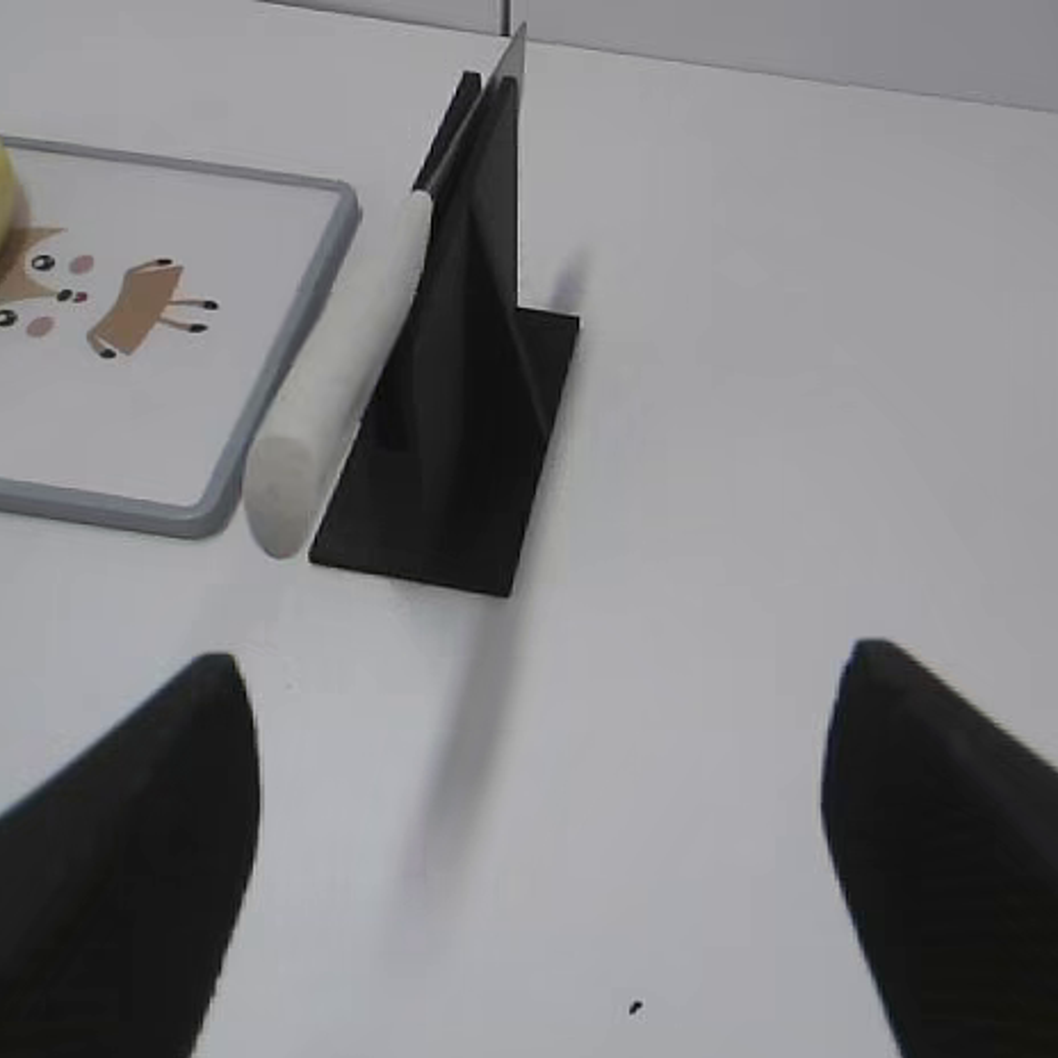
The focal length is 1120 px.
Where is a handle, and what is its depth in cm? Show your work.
Pixel: (347, 386)
Edges: (300, 354), (376, 385)
Apparent size = sqrt((376 - 300)^2 + (385 - 354)^2) = 82 px
Physical size: about 2.1 cm
Depth = focal length * physical size / apparent size = 1120 * 2.1 / 82 = 28.7 cm
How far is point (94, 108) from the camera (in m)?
0.603
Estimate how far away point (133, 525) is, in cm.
42.9
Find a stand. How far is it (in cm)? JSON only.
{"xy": [457, 432], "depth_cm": 42.3}
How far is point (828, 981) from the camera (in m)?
0.339
